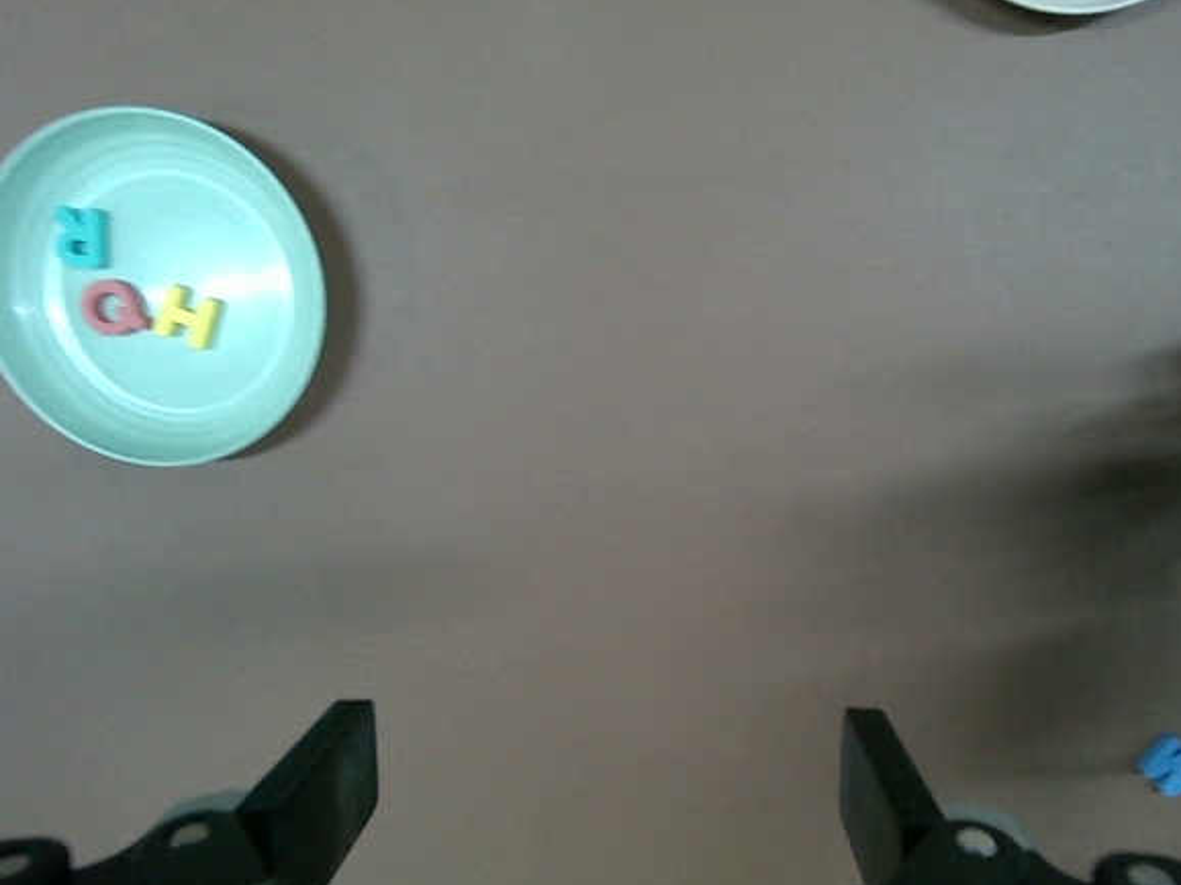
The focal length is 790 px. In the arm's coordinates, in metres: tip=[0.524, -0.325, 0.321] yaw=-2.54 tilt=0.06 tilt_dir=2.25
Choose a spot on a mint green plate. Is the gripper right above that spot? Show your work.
Mint green plate: pixel (197, 217)
Where the gripper would land: (641, 470)
Gap right in the image ≈ -0.253 m
Gap up in the image ≈ 0.155 m
Image right, in the arm's axes = (cos(yaw), sin(yaw)) = (cos(-2.54), sin(-2.54)) = (-0.824, -0.566)
Image up, in the arm's axes = (-sin(yaw), cos(yaw)) = (0.566, -0.824)
Move = gap right * image right + gap up * image up = -0.253 * (-0.824, -0.566) + 0.155 * (0.566, -0.824) = (0.296, 0.015) m
New position = tip + move = (0.524, -0.325) + (0.296, 0.015) = (0.820, -0.310) m
Distance to move = sqrt(0.296^2 + 0.015^2) = 0.296 m
Lined up (within 0.02 m)? 0.296 >= 0.02, so no
